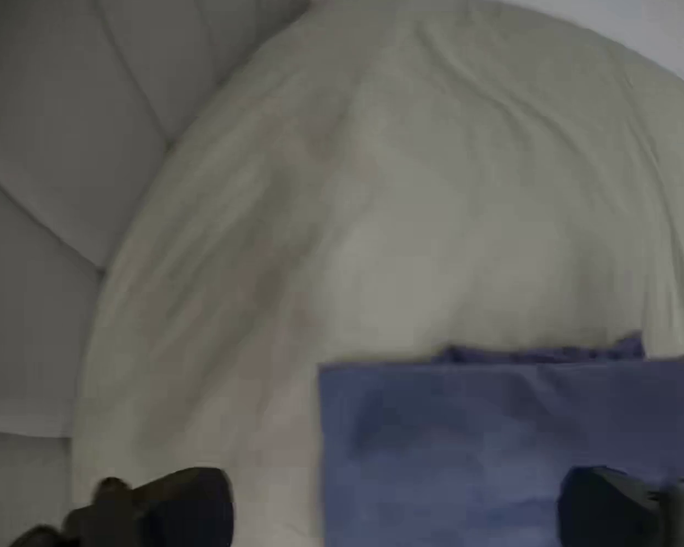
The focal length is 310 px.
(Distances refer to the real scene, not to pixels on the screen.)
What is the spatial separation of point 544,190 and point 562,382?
155 millimetres

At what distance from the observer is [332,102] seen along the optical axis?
0.295 metres

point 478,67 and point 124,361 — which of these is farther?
point 478,67

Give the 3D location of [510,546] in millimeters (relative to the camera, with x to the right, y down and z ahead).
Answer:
(91, 154, 110)

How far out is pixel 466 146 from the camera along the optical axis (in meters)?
0.242

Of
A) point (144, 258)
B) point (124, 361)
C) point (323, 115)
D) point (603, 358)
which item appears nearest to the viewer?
point (603, 358)

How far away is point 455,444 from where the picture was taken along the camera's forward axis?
14.1 cm

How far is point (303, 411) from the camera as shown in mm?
170

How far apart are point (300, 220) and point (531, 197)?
0.580 feet

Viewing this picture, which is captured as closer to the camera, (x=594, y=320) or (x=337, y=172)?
(x=594, y=320)

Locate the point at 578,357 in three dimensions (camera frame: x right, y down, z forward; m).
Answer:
(0.147, 0.048, 0.152)

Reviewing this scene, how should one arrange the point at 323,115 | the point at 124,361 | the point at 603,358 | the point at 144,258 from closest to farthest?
1. the point at 603,358
2. the point at 124,361
3. the point at 144,258
4. the point at 323,115

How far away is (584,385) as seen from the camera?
0.459 feet

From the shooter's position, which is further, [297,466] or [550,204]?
[550,204]

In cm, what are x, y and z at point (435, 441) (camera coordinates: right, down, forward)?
(4.8, 9.0, 14.4)

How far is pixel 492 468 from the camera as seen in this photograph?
0.427 ft

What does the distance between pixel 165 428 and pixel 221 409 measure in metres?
0.050

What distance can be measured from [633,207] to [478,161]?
0.510 feet

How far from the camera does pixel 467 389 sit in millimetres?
156

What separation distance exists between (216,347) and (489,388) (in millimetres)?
174

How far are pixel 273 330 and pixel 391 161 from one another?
158 mm

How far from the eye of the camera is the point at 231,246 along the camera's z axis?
0.756ft

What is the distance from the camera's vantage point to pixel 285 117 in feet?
0.964
